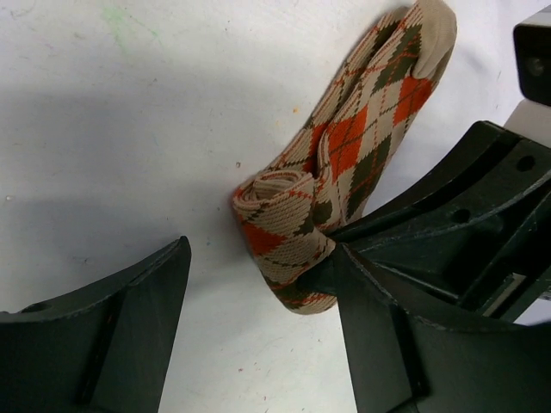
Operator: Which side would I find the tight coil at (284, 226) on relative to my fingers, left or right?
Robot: right
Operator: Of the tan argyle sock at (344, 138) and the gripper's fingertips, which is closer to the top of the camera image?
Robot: the tan argyle sock at (344, 138)
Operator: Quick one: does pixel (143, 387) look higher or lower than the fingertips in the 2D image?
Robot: lower
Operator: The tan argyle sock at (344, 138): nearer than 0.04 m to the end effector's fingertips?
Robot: no
